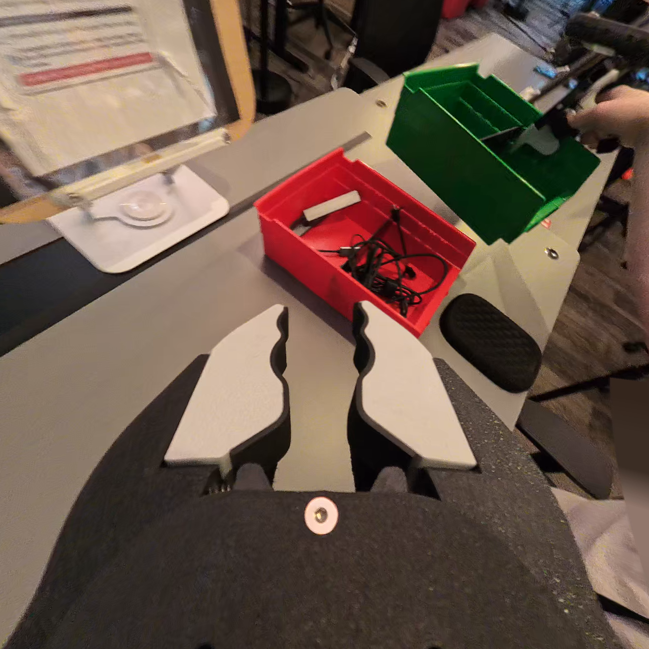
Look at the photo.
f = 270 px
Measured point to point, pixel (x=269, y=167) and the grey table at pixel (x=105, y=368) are 46.2cm apart.
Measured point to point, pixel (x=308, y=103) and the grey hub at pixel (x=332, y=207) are 40.1cm apart.
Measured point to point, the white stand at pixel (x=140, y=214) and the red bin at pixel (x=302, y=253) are 27.0cm apart.
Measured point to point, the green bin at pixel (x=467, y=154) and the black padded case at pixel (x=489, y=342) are 29.7cm apart.
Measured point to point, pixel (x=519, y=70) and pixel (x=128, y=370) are 181.5cm apart.
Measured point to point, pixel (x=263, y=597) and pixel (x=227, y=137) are 44.5cm apart.
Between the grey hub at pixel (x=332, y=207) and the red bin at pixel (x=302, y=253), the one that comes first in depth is the red bin.
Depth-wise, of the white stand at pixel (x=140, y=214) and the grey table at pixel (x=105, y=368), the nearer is the grey table.
